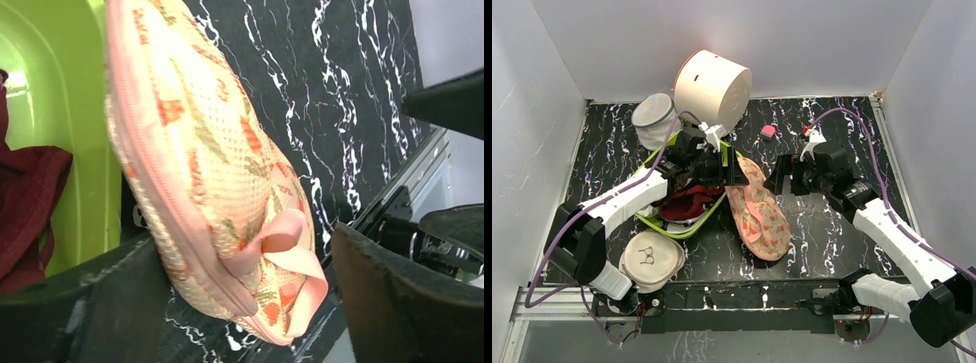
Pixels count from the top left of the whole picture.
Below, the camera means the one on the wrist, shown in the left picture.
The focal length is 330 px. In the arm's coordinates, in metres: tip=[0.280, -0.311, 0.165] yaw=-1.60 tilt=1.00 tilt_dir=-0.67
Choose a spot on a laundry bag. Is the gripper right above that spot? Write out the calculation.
Laundry bag: at (200, 151)
Spot straight below the gripper: (128, 189)
Error right in the picture ≈ -0.035 m (as if seen from straight overhead; perspective puts the point's pixel right of the landing spot)
Error up in the picture ≈ 0.035 m
Picture right, in the arm's axes = (cos(yaw), sin(yaw)) = (cos(-1.60), sin(-1.60)) = (-0.029, -1.000)
Picture up, in the arm's axes = (-sin(yaw), cos(yaw)) = (1.000, -0.029)
Move = error right × picture right + error up × picture up = -0.035 × (-0.029, -1.000) + 0.035 × (1.000, -0.029) = (0.036, 0.034) m
Goal = tip + move = (0.280, -0.311) + (0.036, 0.034) = (0.316, -0.277) m
Length of the move = √(0.036² + 0.034²) = 0.050 m
Lined up (within 0.02 m)? 0.050 ≥ 0.02, so no
